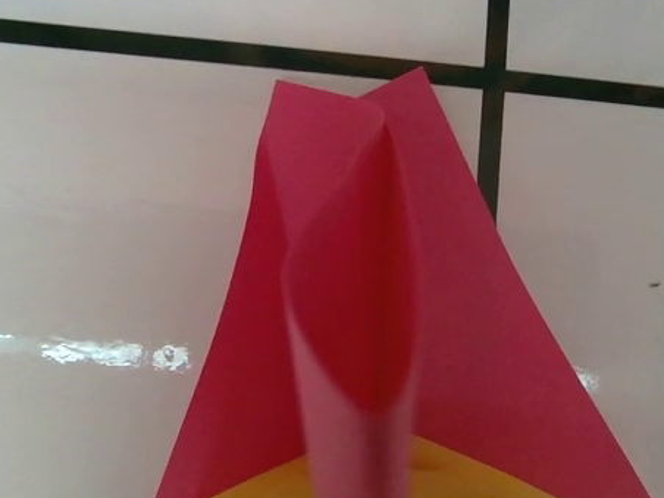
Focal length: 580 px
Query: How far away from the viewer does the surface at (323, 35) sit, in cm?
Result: Roughly 9.9 cm.
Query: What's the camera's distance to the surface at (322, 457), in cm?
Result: Roughly 8.1 cm.
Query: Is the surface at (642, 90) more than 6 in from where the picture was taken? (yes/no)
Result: No.
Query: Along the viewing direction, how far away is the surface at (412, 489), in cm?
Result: Roughly 7.1 cm.
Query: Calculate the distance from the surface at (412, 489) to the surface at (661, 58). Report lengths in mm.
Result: Roughly 86 mm.
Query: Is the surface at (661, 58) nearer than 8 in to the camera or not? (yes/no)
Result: Yes.
